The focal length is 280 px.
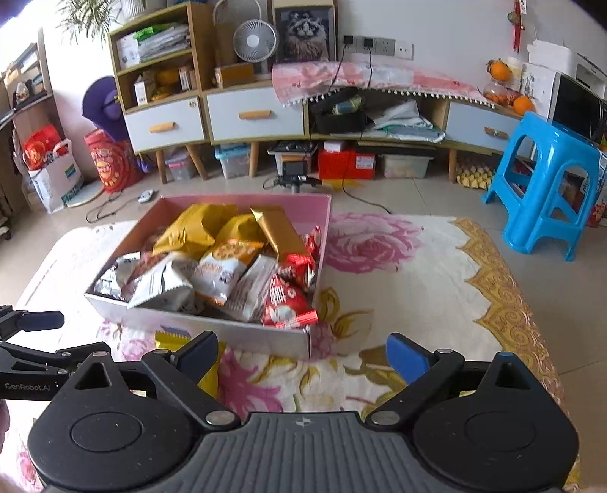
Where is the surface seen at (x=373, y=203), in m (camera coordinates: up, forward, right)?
(0.236, 0.991, 0.251)

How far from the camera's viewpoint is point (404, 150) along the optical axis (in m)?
1.010

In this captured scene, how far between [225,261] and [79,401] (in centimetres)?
20.6

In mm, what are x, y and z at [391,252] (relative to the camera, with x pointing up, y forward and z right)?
(18, 330, 105)

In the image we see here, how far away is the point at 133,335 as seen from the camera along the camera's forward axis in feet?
0.848

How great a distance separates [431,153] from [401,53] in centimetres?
49.0

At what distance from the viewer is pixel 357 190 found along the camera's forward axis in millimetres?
1050

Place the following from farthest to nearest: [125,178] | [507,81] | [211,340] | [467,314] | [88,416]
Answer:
[125,178] > [507,81] > [467,314] > [211,340] > [88,416]

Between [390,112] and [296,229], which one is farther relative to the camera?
[390,112]

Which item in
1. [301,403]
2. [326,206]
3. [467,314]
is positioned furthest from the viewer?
[326,206]

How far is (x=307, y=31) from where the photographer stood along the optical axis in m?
0.865

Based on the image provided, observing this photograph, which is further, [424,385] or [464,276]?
[464,276]

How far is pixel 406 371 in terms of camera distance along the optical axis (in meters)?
0.107

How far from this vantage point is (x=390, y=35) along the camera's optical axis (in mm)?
865

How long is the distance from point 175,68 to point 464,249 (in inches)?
50.20

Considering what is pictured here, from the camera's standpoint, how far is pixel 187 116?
92.0cm

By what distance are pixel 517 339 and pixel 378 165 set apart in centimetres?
102.6

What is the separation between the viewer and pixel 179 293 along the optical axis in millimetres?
220

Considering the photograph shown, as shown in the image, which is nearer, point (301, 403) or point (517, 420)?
point (517, 420)

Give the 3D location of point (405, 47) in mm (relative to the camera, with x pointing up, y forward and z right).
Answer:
(964, 897, 439)

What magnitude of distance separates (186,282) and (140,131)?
1.113 metres

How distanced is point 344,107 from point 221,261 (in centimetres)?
86.5

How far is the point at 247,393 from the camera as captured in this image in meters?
0.215
